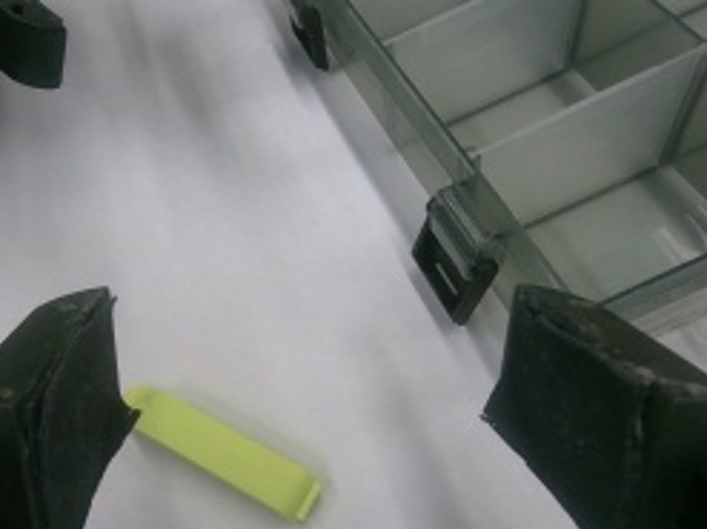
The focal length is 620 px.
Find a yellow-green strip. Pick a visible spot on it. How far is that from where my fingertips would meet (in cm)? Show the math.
Where the fingertips would meet: at (314, 379), depth: about 11.2 cm
Yellow-green strip: at (230, 456), depth: about 16.3 cm
Ahead = object depth - fingertip depth = 16.3 - 11.2 = 5.1 cm
Right of the fingertips: about -1.8 cm
Down from the fingertips: about 2.3 cm
Straight-line distance = sqrt(ahead^2 + right^2 + down^2) = sqrt(5.1^2 + (-1.8)^2 + 2.3^2) = 5.9 cm
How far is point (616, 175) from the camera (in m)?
0.177
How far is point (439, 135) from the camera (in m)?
0.158
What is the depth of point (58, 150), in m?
0.254
